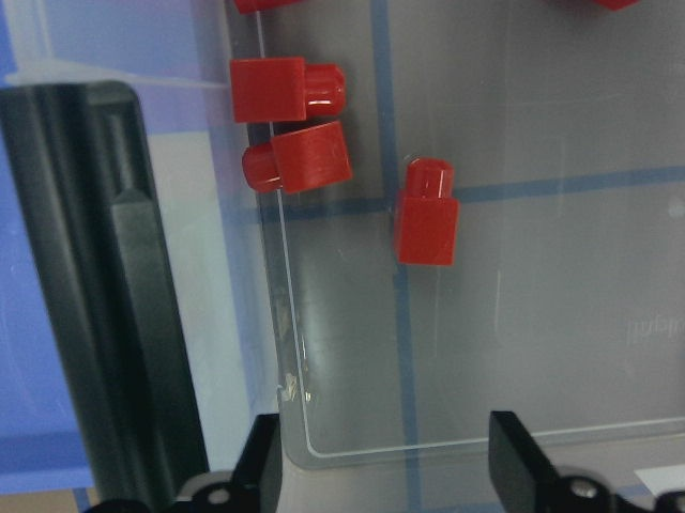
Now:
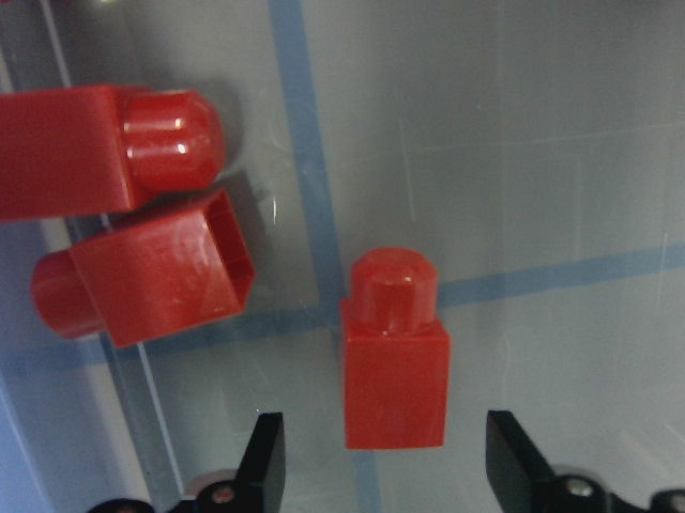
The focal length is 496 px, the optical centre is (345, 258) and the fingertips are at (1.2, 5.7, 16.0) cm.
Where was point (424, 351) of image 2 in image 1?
[444, 207]
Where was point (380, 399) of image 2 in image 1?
[417, 233]
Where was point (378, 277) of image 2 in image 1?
[422, 166]
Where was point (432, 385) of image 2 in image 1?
[447, 227]
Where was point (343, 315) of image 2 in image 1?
[398, 198]
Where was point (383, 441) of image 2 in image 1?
[417, 259]
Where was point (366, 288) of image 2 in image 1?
[415, 173]
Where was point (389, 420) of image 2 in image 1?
[421, 246]
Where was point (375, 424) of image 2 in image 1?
[413, 248]
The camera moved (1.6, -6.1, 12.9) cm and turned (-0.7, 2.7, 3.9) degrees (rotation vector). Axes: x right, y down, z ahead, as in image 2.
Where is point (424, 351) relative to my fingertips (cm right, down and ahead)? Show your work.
In image 1: (444, 207)
Lens distortion: small
With the camera's turn undone = (444, 207) rotated by (0.7, -2.7, -3.9) degrees = (416, 196)
Disparity in y = 196 - 351 = -155 px
Pixels from centre = 196 - 258 = -62 px
Depth = (focal length * move down - pixels from centre * move ahead) / disparity = (496 * (-6.1) - (-62) * 12.9) / (-155) = (-3025.6 - (-799.8)) / (-155) = -2225.8 / (-155) = 14.4 cm
Right of the camera = (x - centre x) * depth / focal length = (424 - 345) * 14.4 / 496 = 2.3 cm
Down from the camera = (y - centre y) * depth / focal length = (351 - 258) * 14.4 / 496 = 2.7 cm
Offset = (right, down, depth) - fingertips = (2.3, 2.7, 14.4) - (1.2, 5.7, 16.0) = (1.1, -3.0, -1.6) cm
Between the fingers? no
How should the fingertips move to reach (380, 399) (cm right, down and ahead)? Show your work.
In image 1: (417, 233)
Lens distortion: small
With the camera's turn undone = (417, 233) rotated by (0.7, -2.7, -3.9) degrees = (391, 223)
Disparity in y = 223 - 399 = -176 px
Pixels from centre = 223 - 258 = -35 px
Depth = (focal length * move down - pixels from centre * move ahead) / disparity = (496 * (-6.1) - (-35) * 12.9) / (-176) = (-3025.6 - (-451.5)) / (-176) = -2574.1 / (-176) = 14.6 cm
Right of the camera = (x - centre x) * depth / focal length = (380 - 345) * 14.6 / 496 = 1.0 cm
Down from the camera = (y - centre y) * depth / focal length = (399 - 258) * 14.6 / 496 = 4.2 cm
Offset = (right, down, depth) - fingertips = (1.0, 4.2, 14.6) - (1.2, 5.7, 16.0) = (-0.2, -1.5, -1.4) cm
Between the fingers? maybe
